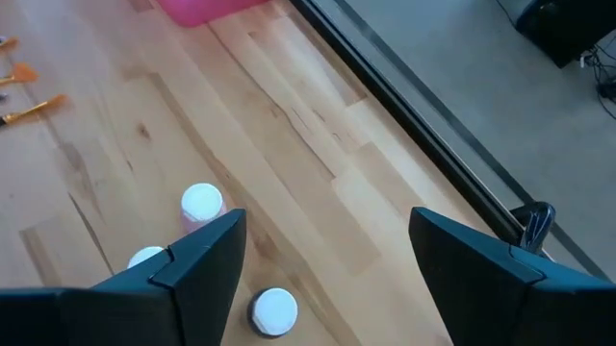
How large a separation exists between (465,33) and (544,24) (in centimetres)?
54.3

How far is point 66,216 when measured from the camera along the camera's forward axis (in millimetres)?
275

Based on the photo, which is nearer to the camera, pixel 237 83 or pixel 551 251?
pixel 237 83

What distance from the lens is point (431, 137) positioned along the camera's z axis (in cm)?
40.0

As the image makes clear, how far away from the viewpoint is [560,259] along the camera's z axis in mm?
1422

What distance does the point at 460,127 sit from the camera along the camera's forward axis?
164.0 cm

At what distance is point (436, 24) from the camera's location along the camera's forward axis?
1982mm

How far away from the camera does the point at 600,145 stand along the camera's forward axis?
184.0cm

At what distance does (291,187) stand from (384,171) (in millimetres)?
118

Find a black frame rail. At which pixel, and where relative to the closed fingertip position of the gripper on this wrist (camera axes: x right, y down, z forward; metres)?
[404,125], offset (0.118, -0.077, 0.301)

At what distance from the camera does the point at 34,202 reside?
0.899ft

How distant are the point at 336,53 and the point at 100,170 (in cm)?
32.7

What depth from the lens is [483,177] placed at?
153.0 cm

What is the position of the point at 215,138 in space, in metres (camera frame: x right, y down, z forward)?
(-0.100, -0.034, 0.343)

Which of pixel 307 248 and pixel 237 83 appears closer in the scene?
pixel 307 248

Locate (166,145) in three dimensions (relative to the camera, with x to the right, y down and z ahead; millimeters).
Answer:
(-145, -25, 326)

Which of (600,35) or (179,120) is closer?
(179,120)

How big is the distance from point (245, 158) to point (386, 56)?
1.615 metres
